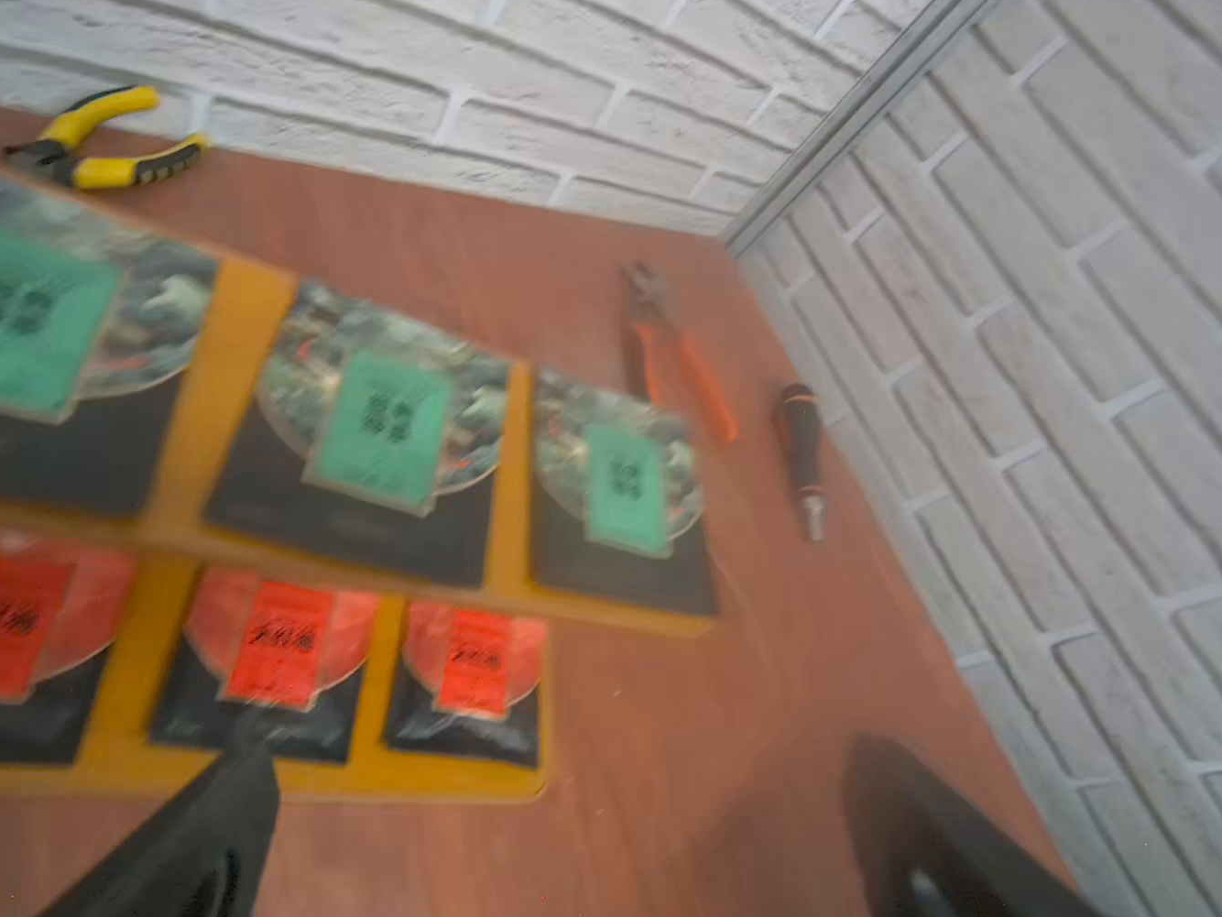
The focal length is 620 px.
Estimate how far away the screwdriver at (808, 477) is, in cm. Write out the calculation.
Actual size ≈ 14.3 cm
Edge pixels: (791, 383), (820, 540)
Size in the image = sqrt((820 - 791)^2 + (540 - 383)^2) = 160 px
Depth = focal length * actual size / size in the image = 620 * 14.3 / 160 = 55.4 cm
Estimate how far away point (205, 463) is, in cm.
17.1
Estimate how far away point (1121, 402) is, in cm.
51.6
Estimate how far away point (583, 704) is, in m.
0.358
